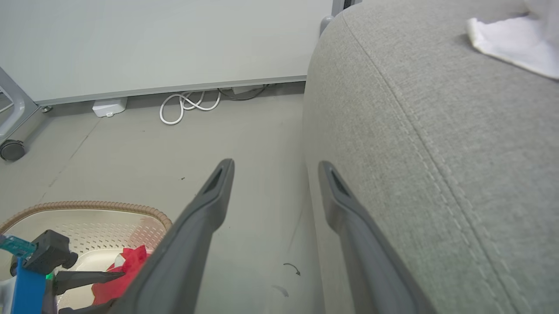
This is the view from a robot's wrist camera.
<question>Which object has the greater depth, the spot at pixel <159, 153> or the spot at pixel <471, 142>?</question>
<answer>spot at pixel <159, 153></answer>
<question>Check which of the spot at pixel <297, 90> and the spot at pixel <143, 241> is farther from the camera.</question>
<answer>spot at pixel <297, 90></answer>
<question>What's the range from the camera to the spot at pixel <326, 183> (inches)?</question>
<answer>3.5</answer>
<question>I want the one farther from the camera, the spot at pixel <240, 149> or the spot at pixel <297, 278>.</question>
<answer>spot at pixel <240, 149></answer>
